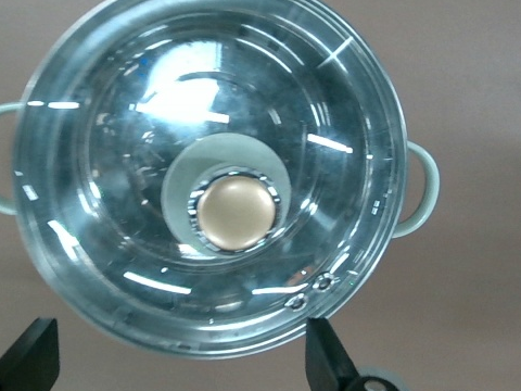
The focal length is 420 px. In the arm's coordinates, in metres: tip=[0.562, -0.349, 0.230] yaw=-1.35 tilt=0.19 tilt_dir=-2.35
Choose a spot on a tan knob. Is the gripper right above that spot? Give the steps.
Tan knob: pixel (236, 209)
Going straight down, the gripper lands at: (172, 174)
Gap right in the image ≈ 0.028 m
Gap up in the image ≈ 0.031 m, after correcting for the viewing angle (in raw pixels, the point is below the landing spot)
Image right, in the arm's axes = (cos(yaw), sin(yaw)) = (cos(-1.35), sin(-1.35)) = (0.219, -0.976)
Image up, in the arm's axes = (-sin(yaw), cos(yaw)) = (0.976, 0.219)
Move = gap right × image right + gap up × image up = 0.028 × (0.219, -0.976) + 0.031 × (0.976, 0.219) = (0.036, -0.021) m
New position = tip + move = (0.562, -0.349) + (0.036, -0.021) = (0.598, -0.370) m
Length of the move = √(0.036² + (-0.021)²) = 0.042 m
Lined up (within 0.02 m)? 0.042 ≥ 0.02, so no
